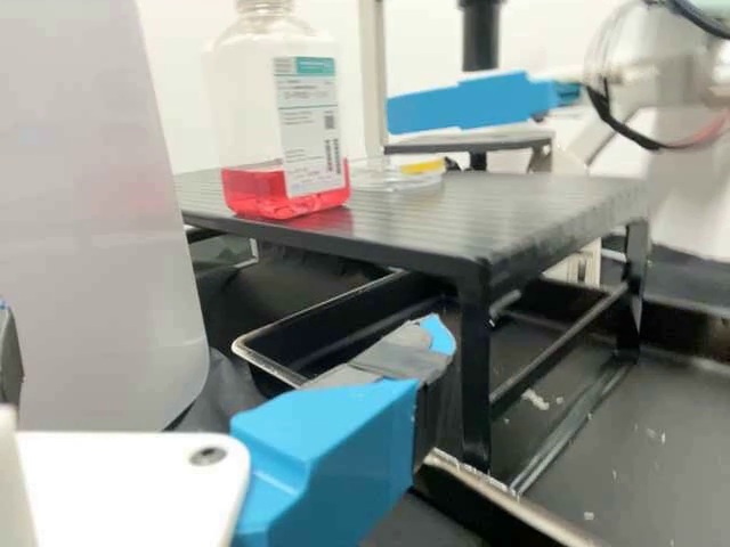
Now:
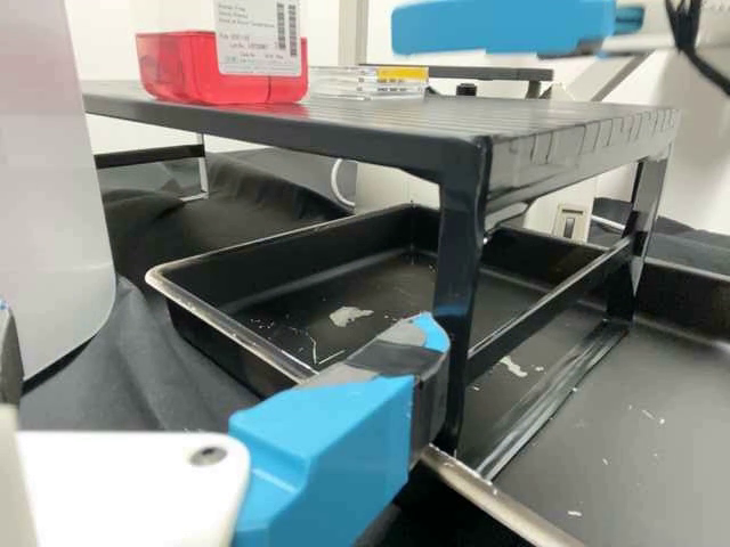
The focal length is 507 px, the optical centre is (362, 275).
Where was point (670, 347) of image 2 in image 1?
[673, 372]
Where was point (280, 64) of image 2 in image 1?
[329, 182]
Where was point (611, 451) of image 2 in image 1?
[620, 465]
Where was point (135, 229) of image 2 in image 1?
[205, 300]
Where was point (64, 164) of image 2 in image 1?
[172, 269]
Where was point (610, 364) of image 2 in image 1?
[621, 390]
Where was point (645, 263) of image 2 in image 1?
[643, 302]
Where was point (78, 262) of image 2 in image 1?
[183, 342]
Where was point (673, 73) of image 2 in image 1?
[664, 120]
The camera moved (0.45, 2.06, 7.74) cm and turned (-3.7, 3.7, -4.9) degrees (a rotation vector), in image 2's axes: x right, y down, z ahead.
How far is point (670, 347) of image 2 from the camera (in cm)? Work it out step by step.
Match in image 1: (673, 372)
Lens distortion: small
Without the rotation = (673, 372) rotated by (3.7, -3.7, 4.9) degrees = (619, 359)
Parallax in x = 619 - 670 = -51 px
Pixels from centre = 619 - 362 = 257 px
Depth = (focal length × move right - pixels from centre × move ahead) / parallax = (507 × 0.45 - 257 × 7.74) / (-51) = (228.15 - 1989.18) / (-51) = -1761.03 / (-51) = 34.5 cm
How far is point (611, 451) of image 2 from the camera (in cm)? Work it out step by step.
Match in image 1: (620, 465)
Lens distortion: small
Without the rotation = (620, 465) rotated by (3.7, -3.7, 4.9) degrees = (560, 442)
Parallax in x = 560 - 611 = -51 px
Pixels from centre = 560 - 362 = 198 px
Depth = (focal length × move right - pixels from centre × move ahead) / parallax = (507 × 0.45 - 198 × 7.74) / (-51) = (228.15 - 1532.52) / (-51) = -1304.37 / (-51) = 25.6 cm
